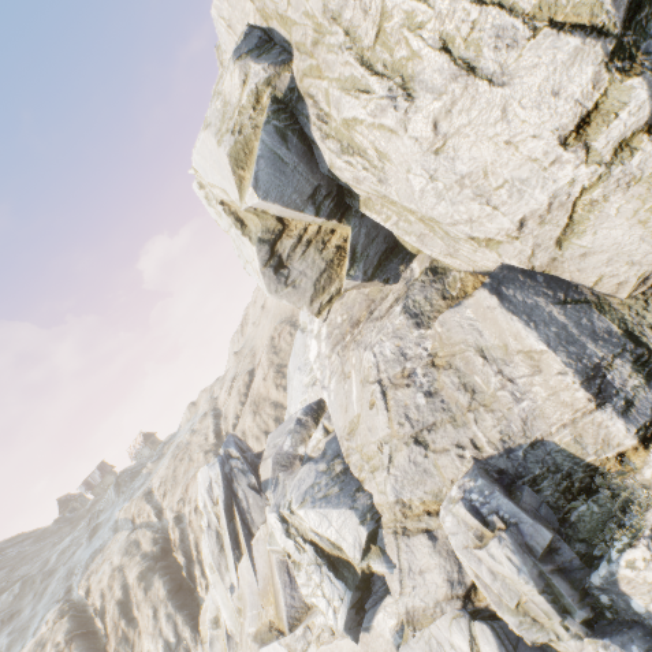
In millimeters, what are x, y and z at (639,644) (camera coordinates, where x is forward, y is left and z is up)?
(8292, -6483, -6598)

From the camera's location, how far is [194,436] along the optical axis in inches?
1847

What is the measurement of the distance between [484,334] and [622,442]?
4150mm

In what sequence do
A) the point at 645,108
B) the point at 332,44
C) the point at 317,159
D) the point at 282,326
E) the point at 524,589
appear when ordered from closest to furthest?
1. the point at 645,108
2. the point at 524,589
3. the point at 332,44
4. the point at 317,159
5. the point at 282,326

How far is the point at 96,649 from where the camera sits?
30.4 metres

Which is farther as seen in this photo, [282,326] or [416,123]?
[282,326]

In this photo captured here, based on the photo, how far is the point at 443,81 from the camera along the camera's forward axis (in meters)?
9.82

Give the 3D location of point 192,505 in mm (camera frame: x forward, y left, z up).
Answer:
(34280, 10587, -14351)

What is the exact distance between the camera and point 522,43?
330 inches

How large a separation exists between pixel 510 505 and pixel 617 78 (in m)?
8.95

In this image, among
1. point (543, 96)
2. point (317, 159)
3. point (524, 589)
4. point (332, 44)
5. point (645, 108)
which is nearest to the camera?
point (645, 108)

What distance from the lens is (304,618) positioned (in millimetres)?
16043

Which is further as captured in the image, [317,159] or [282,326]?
[282,326]

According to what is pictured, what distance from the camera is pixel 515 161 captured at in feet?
31.8

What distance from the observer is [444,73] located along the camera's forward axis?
31.9ft

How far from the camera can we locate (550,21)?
807cm

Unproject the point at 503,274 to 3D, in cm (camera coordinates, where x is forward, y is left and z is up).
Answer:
(1170, -480, 135)

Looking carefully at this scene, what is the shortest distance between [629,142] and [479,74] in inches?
126

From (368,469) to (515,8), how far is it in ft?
41.6

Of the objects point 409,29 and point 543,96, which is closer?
point 543,96

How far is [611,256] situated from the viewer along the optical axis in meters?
9.82

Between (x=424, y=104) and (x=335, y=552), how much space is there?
1375 centimetres

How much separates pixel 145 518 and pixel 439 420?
38557 mm
